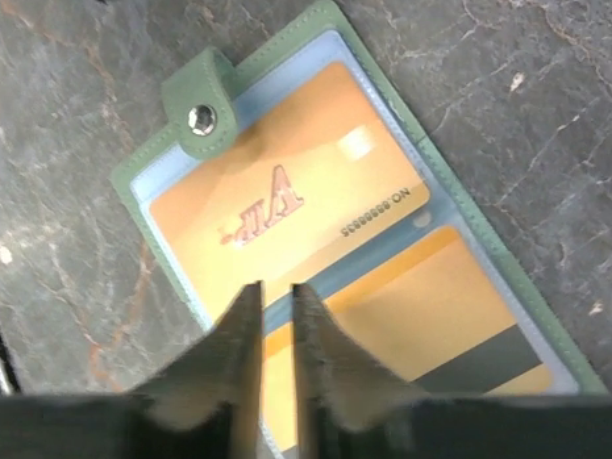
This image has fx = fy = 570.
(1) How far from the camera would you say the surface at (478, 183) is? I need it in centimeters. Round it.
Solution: 18 centimeters.
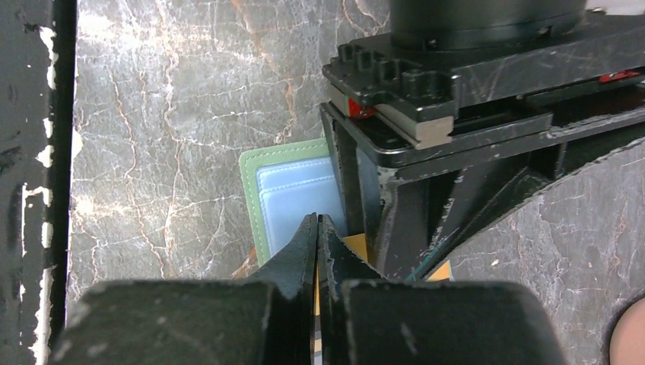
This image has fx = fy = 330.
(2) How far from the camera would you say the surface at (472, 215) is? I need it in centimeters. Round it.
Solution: 12 centimeters.
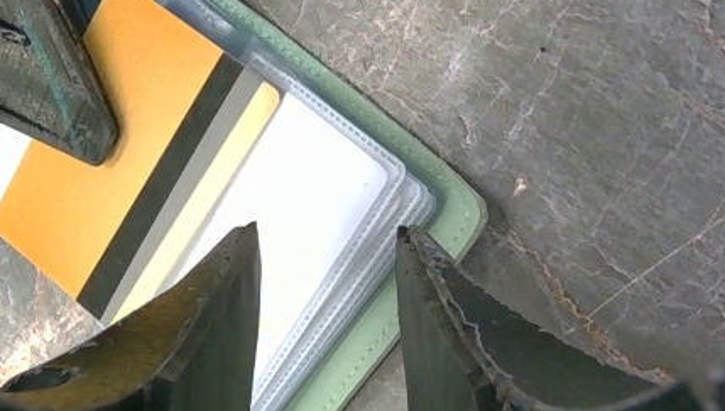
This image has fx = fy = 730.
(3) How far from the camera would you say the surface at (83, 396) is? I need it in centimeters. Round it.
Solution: 7 centimeters.
